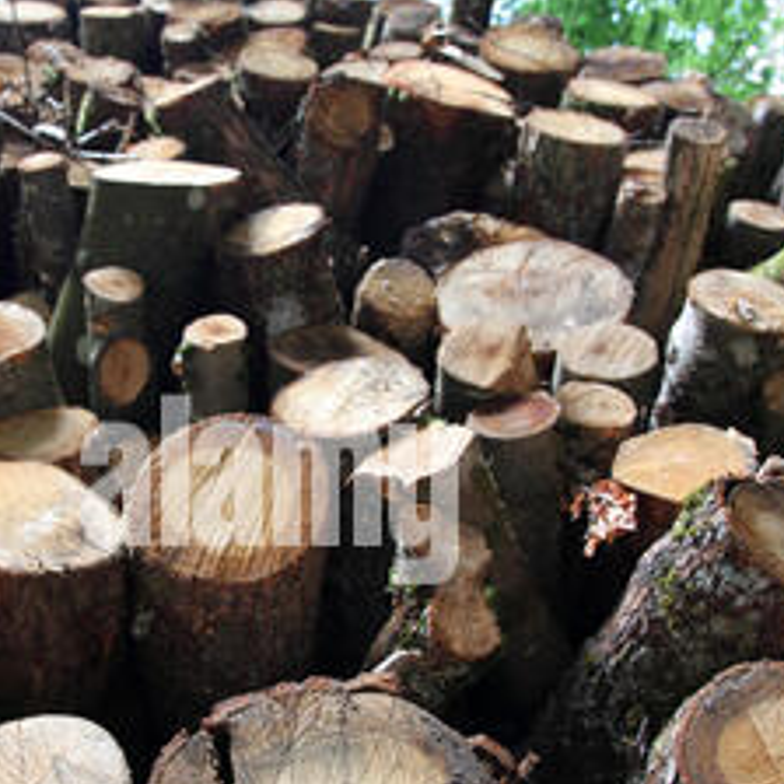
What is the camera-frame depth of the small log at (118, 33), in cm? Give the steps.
Edge pixels: (78, 37), (157, 37)
True size parallel to the image plane ≈ 31.5 cm
Size in pixels = 157 - 78 = 79 px
Focal length ≈ 1110 px
Distance from the camera = focal length · true size / size in pixels = 1110 · 31.5 / 79 = 442.6 cm
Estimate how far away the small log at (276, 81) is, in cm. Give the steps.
Edge pixels: (273, 39), (273, 126)
True size parallel to the image plane ≈ 29.5 cm
Size in pixels = 126 - 39 = 87 px
Distance from the camera = focal length · true size / size in pixels = 1110 · 29.5 / 87 = 376.4 cm
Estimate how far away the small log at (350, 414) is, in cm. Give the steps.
Edge pixels: (302, 440), (406, 361)
True size parallel to the image plane ≈ 31.5 cm
Size in pixels = √((406 - 302)² + (440 - 361)²) = 131 px
Distance from the camera = focal length · true size / size in pixels = 1110 · 31.5 / 131 = 266.9 cm
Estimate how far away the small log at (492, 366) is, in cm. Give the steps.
Edge pixels: (434, 373), (537, 373)
True size parallel to the image plane ≈ 24.2 cm
Size in pixels = 537 - 434 = 103 px
Distance from the camera = focal length · true size / size in pixels = 1110 · 24.2 / 103 = 260.8 cm
